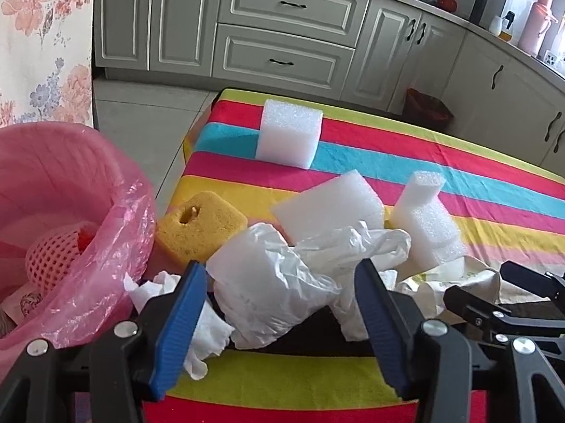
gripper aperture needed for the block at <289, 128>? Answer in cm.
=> around 6.5 cm
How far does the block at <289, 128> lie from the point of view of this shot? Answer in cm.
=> around 34.1 cm
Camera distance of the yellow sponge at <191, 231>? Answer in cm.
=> around 23.9 cm
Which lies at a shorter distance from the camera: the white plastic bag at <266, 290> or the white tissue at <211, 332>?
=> the white tissue
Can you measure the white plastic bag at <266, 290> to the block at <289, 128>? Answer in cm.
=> around 19.9 cm
